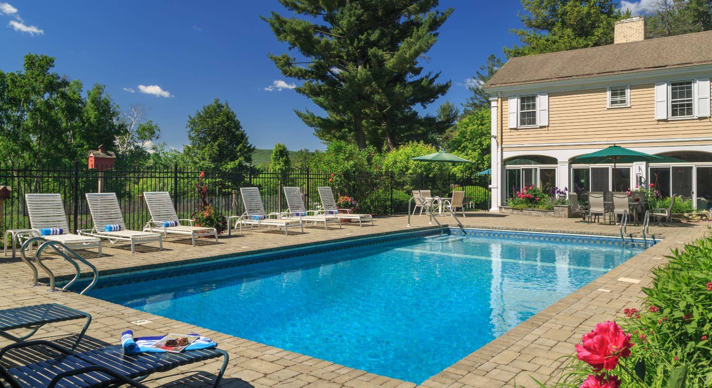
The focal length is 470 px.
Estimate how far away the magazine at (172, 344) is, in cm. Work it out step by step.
Edge pixels: (151, 346), (199, 335)
True span ≈ 28.8 cm
Span in pixels = √((199 − 151)² + (346 − 335)²) = 49 px
Depth = focal length × true span / span in pixels = 470 × 28.8 / 49 = 276.2 cm
